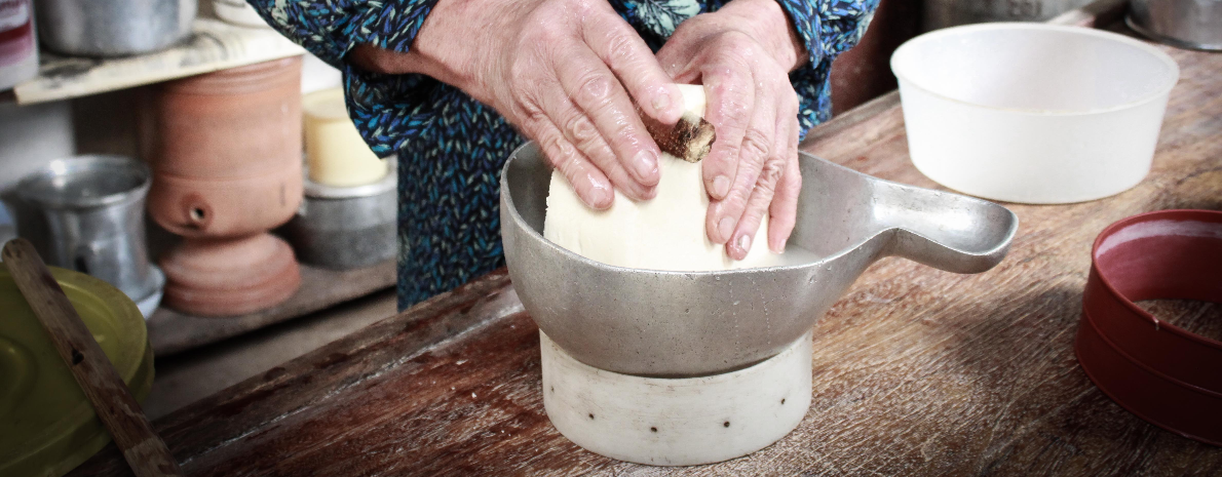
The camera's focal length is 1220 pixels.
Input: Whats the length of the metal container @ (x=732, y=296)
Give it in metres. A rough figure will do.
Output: It measures roughly 0.30 m.
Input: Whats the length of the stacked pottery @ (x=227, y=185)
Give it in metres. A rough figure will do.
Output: It measures roughly 0.31 m.
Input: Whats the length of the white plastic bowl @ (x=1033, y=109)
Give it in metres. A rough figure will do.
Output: It measures roughly 0.22 m.
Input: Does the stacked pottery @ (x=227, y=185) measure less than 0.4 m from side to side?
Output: Yes
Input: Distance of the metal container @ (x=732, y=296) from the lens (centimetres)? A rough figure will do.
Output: I'd say 70 cm.
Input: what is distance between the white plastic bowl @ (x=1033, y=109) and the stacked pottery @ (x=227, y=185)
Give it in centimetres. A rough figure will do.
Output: Approximately 100 cm.
